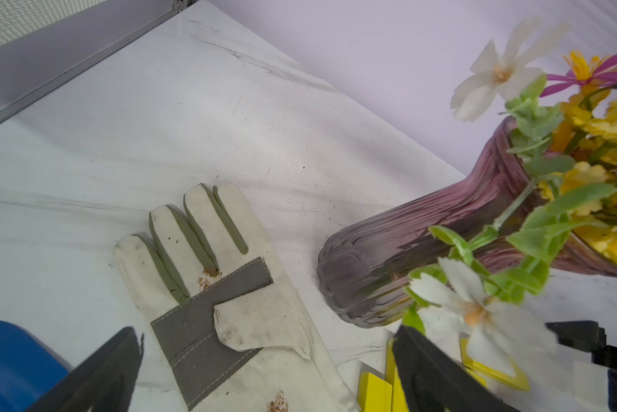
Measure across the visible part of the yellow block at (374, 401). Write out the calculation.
True size ≈ 3.4 cm
Edges: (358, 400), (391, 403)
Size in the image = √((391 − 358)² + (403 − 400)²) = 33 px
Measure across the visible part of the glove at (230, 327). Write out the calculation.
True size ≈ 13.5 cm
Edges: (168, 361), (296, 292)
Size in the image = √((296 − 168)² + (361 − 292)²) = 145 px
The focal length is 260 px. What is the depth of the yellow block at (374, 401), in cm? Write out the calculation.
Depth = focal length × true size / size in the image = 260 × 3.4 / 33 = 26.8 cm
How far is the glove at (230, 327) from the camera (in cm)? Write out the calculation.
Depth = focal length × true size / size in the image = 260 × 13.5 / 145 = 24.2 cm
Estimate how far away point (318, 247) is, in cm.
33.0
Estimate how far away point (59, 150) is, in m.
0.272
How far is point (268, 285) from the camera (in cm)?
27.8
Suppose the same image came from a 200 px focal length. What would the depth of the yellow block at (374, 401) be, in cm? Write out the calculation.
Depth = focal length × true size / size in the image = 200 × 3.4 / 33 = 20.6 cm
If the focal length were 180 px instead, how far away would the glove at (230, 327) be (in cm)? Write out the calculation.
Depth = focal length × true size / size in the image = 180 × 13.5 / 145 = 16.8 cm
